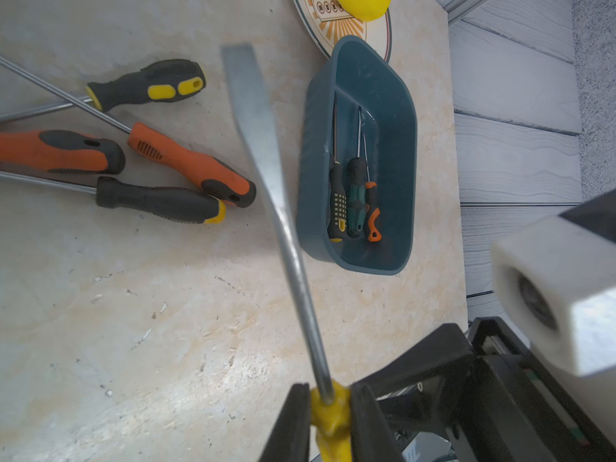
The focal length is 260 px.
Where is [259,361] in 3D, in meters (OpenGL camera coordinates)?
(-0.049, -0.127, -0.266)

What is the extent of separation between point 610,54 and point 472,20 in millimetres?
264

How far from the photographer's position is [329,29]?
34.8 centimetres

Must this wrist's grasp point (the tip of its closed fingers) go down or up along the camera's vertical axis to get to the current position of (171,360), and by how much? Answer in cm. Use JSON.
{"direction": "down", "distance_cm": 4.7}

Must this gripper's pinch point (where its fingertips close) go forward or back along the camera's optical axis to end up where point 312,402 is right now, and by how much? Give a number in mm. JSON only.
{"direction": "back", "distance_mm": 17}

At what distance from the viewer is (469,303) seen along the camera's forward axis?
2.132 feet

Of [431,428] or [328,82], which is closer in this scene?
[431,428]

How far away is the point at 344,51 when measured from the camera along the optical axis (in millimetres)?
295

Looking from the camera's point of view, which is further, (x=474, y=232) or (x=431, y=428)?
(x=474, y=232)

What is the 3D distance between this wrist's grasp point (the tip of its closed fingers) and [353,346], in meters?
0.285

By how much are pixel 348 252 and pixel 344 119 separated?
0.170m

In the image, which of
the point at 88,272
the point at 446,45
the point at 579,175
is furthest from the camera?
the point at 446,45

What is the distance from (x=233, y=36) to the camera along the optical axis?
271 mm

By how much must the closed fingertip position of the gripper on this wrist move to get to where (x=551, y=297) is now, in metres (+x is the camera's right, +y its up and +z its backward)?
(0.049, 0.041, 0.039)

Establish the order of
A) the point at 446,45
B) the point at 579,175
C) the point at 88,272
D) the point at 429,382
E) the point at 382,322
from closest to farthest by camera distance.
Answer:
the point at 429,382
the point at 88,272
the point at 382,322
the point at 579,175
the point at 446,45

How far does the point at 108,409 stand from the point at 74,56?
23.7 cm

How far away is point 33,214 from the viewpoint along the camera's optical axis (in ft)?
0.582

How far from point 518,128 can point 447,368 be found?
65.7cm

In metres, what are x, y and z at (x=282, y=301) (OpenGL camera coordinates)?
(-0.028, -0.074, -0.287)

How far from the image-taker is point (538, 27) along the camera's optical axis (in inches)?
20.38

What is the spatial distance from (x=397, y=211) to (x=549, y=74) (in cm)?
48.5

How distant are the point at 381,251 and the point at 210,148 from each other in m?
0.238

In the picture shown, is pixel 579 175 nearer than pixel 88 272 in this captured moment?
No

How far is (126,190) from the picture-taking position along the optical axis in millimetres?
193

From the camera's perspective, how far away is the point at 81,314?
0.186m

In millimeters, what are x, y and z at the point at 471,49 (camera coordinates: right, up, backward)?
(380, 393, -597)

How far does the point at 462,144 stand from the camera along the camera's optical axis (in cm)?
62.9
